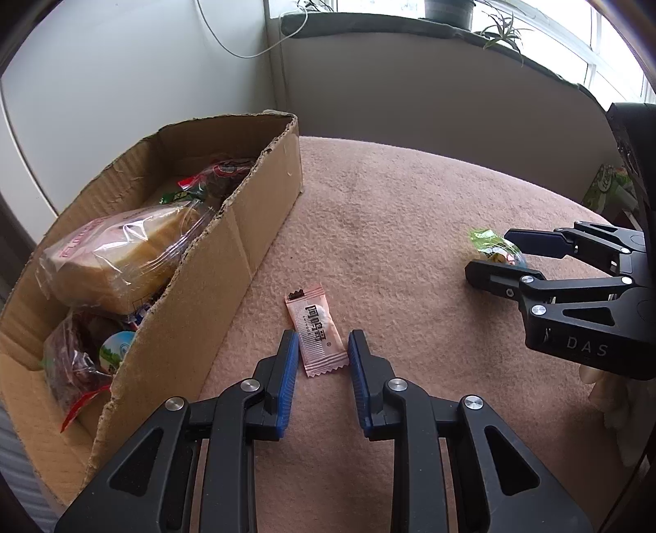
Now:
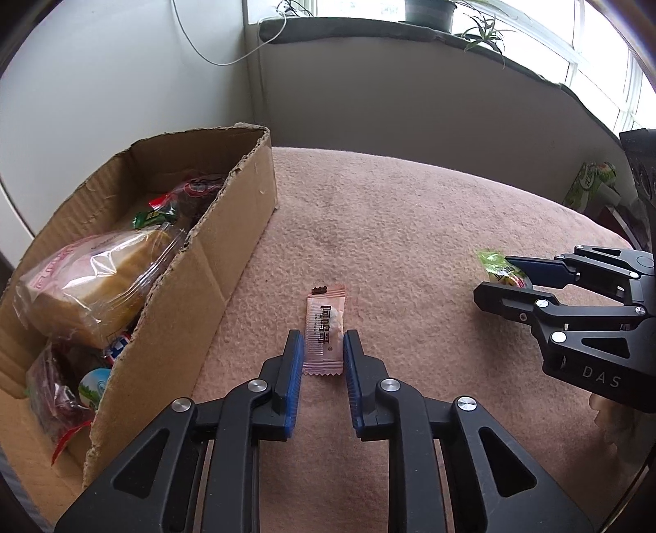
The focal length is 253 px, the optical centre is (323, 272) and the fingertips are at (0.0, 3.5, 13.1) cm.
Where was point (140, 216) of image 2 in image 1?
[167, 197]
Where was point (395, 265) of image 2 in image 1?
[414, 248]
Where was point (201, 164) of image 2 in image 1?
[229, 148]
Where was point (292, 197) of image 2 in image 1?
[317, 182]
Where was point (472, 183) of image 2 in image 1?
[490, 176]
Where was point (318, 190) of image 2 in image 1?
[342, 177]
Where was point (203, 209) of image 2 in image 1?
[232, 188]
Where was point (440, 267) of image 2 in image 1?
[457, 252]
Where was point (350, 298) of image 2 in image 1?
[371, 276]
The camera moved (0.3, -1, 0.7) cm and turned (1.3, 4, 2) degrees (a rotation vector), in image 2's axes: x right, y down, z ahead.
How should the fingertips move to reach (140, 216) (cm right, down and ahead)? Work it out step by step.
Match in image 1: (167, 197)
Lens distortion: too large to triangulate
Depth by eye ≈ 17.2 cm
Right of the camera ≈ -15.8 cm
Down from the camera ≈ -4.8 cm
From the fingertips = (right, down, depth) - fingertips = (-15.8, -4.8, 17.2) - (0.0, 3.5, 13.1) = (-15.8, -8.3, 4.1) cm
Between the fingers? no
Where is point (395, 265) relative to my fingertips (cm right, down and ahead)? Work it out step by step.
Match in image 1: (414, 248)
Lens distortion: too large to triangulate
Depth by eye ≈ 15.6 cm
Right of the camera = (x - centre x) * depth / focal length = (395 - 323) * 15.6 / 253 = 4.4 cm
Down from the camera = (y - centre y) * depth / focal length = (265 - 272) * 15.6 / 253 = -0.4 cm
From the fingertips = (right, down, depth) - fingertips = (4.4, -0.4, 15.6) - (0.0, 3.5, 13.1) = (4.4, -3.9, 2.5) cm
Between the fingers? no
